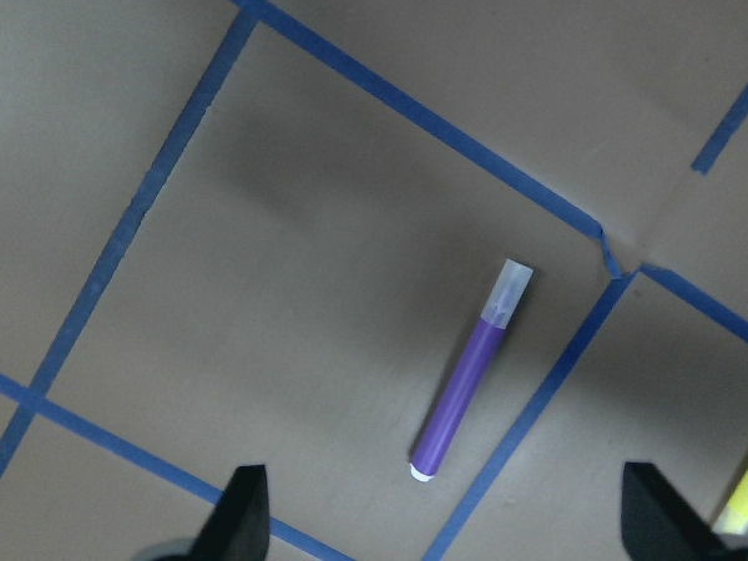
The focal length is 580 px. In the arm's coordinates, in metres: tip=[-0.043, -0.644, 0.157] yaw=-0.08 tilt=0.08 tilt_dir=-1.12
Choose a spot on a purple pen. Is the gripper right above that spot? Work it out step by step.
Purple pen: pixel (514, 279)
Where the gripper would land: (412, 318)
Error right in the image ≈ 0.053 m
Error up in the image ≈ 0.022 m
Image right, in the arm's axes = (cos(yaw), sin(yaw)) = (cos(-0.08), sin(-0.08)) = (0.997, -0.080)
Image up, in the arm's axes = (-sin(yaw), cos(yaw)) = (0.080, 0.997)
Move = error right × image right + error up × image up = 0.053 × (0.997, -0.080) + 0.022 × (0.080, 0.997) = (0.055, 0.018) m
New position = tip + move = (-0.043, -0.644) + (0.055, 0.018) = (0.012, -0.626) m
Length of the move = √(0.055² + 0.018²) = 0.058 m
Lined up (within 0.02 m)? 0.058 ≥ 0.02, so no
